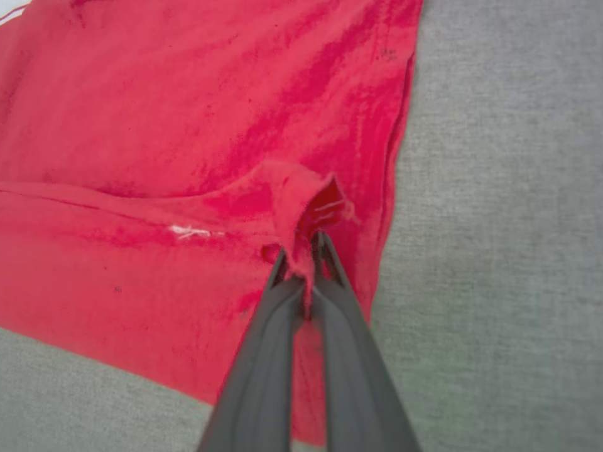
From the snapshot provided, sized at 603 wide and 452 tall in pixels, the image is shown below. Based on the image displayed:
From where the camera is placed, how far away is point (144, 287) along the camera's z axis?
15.0cm

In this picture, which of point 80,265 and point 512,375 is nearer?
point 512,375

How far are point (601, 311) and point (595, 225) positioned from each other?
31 mm

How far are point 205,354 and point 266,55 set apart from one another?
149mm

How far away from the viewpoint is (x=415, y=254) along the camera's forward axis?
12.2 centimetres

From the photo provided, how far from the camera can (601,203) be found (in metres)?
0.110

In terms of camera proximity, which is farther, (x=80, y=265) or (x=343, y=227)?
(x=80, y=265)

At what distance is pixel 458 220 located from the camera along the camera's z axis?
12.0cm

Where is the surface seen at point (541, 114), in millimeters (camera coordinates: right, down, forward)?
(97, -45, 121)

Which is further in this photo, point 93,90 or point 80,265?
point 93,90

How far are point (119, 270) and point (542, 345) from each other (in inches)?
7.28

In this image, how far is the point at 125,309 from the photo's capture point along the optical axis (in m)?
0.153

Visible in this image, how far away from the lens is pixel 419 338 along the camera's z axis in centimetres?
11.7

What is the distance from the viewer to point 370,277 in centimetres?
12.4

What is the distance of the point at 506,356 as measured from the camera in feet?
0.358

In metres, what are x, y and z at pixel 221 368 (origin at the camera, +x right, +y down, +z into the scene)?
(-0.035, 0.062, 0.135)

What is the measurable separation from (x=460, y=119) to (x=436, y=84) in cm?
2.0

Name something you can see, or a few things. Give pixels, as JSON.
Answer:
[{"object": "red hem", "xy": [309, 195]}]
